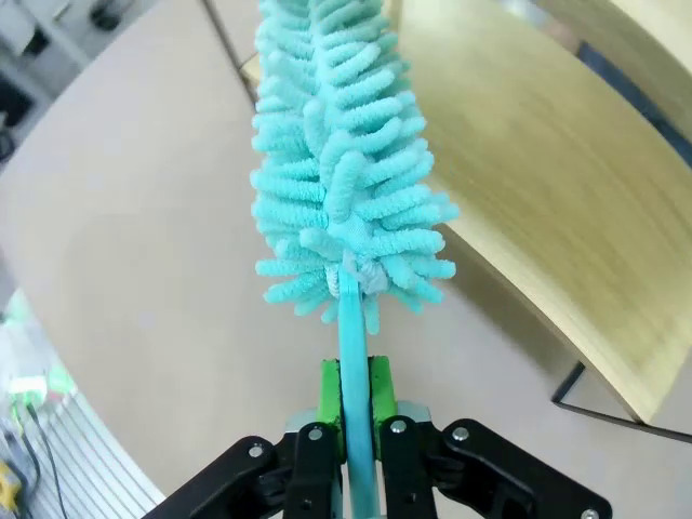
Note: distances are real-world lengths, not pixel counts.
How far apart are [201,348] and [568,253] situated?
13.92 inches

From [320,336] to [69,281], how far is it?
0.338 meters

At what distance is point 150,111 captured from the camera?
0.452 metres

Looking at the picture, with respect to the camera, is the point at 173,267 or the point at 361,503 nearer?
the point at 361,503

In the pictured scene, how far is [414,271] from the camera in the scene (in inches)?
5.62

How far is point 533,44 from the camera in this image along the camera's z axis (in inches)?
10.15

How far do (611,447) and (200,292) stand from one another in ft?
1.627

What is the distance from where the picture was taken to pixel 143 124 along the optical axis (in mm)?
450

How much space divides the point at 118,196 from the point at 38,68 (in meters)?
2.201

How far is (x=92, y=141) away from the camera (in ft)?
1.490

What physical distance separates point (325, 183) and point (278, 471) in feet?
0.303

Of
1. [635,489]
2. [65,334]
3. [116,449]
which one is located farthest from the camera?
[116,449]

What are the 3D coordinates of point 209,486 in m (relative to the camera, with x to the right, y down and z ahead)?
(-0.034, 0.054, 0.081)

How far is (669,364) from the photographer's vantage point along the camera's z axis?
0.663 ft

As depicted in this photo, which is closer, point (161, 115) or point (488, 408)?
point (488, 408)

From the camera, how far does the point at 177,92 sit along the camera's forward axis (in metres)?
0.454

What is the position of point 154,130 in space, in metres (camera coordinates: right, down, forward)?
(-0.252, -0.178, 0.446)

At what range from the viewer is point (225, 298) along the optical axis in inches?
15.65

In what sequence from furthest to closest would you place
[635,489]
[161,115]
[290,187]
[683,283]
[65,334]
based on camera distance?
1. [161,115]
2. [65,334]
3. [635,489]
4. [683,283]
5. [290,187]

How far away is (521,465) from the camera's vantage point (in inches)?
3.20

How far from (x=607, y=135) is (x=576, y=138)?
3.1 centimetres

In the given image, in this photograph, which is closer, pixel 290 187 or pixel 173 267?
pixel 290 187

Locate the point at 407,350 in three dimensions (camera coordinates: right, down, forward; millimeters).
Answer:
(59, 83, 376)
